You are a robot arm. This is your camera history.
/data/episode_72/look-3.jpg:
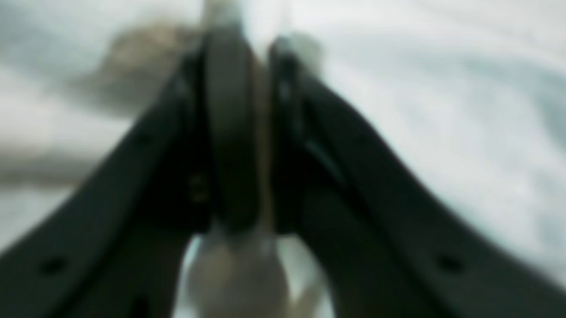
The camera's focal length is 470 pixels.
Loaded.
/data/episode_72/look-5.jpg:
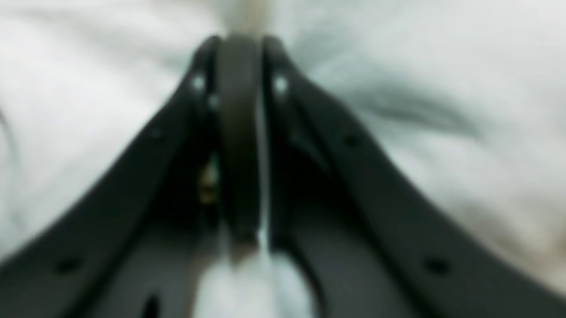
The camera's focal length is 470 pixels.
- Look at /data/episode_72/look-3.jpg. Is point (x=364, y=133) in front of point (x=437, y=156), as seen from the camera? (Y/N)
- Y
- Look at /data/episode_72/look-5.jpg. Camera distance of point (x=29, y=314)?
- roughly 5.1 cm
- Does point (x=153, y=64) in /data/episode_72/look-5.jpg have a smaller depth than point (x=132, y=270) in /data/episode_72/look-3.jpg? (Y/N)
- N
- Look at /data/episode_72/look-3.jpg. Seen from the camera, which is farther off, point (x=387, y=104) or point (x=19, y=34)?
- point (x=387, y=104)
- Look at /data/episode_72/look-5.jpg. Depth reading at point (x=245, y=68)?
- roughly 9.9 cm
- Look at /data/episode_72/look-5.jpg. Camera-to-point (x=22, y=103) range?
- roughly 12.1 cm
